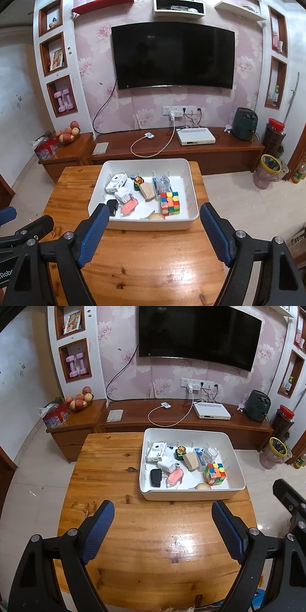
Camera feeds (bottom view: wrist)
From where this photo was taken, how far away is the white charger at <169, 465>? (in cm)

Approximately 44.6 cm.

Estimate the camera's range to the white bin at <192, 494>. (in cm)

Approximately 36.6 cm.

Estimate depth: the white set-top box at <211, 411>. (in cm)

Approximately 116.1 cm.

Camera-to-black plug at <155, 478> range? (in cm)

Approximately 44.3 cm.

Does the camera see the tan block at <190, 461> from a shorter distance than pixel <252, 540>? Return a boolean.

False

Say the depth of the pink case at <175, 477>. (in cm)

Approximately 45.1 cm.

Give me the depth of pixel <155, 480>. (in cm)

Approximately 43.8 cm.

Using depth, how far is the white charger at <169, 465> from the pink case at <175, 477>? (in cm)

Approximately 4.2 cm.

